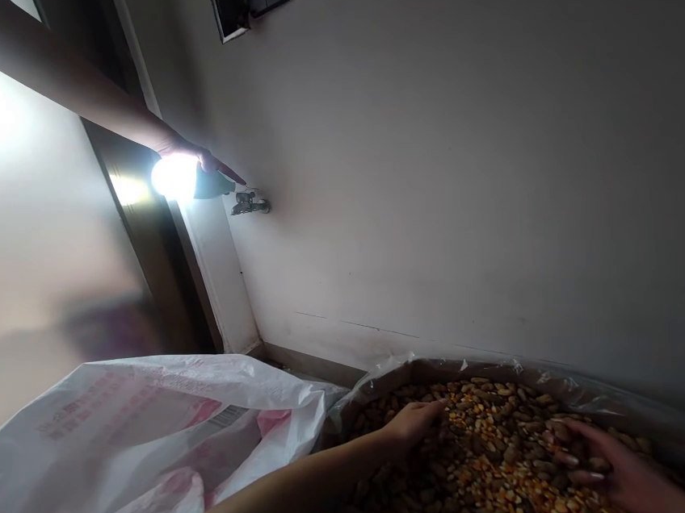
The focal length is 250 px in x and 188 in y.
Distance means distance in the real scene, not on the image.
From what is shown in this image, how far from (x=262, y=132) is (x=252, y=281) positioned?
55.4cm

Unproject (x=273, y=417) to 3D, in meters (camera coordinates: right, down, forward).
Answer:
(-0.119, 0.368, 0.463)

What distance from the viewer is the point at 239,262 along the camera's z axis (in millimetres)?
791

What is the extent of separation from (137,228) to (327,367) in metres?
0.729

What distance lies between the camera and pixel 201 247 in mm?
687

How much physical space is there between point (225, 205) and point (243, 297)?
15.26 inches

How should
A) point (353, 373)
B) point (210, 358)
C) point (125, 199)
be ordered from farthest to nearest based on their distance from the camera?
point (353, 373) → point (125, 199) → point (210, 358)

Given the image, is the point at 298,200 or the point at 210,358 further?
the point at 298,200

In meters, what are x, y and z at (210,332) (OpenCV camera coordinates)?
(-0.396, 0.299, 0.776)

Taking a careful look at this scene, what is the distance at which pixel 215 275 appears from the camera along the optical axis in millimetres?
742

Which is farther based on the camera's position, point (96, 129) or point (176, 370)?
point (96, 129)

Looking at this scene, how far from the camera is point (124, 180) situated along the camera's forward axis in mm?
550

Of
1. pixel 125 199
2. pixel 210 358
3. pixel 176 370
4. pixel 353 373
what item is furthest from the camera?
pixel 353 373

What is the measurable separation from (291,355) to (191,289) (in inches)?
16.81

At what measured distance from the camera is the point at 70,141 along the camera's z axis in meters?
0.483

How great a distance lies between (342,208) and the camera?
0.589 m

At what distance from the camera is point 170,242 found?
0.646m

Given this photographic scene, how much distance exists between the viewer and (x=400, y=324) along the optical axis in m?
0.612

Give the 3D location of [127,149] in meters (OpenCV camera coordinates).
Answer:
(-0.477, -0.316, 0.534)

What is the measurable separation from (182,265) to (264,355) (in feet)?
1.739

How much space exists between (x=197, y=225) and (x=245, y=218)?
0.126 metres

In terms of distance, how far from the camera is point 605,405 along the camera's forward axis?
421 millimetres

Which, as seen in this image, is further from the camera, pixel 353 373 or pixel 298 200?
pixel 353 373
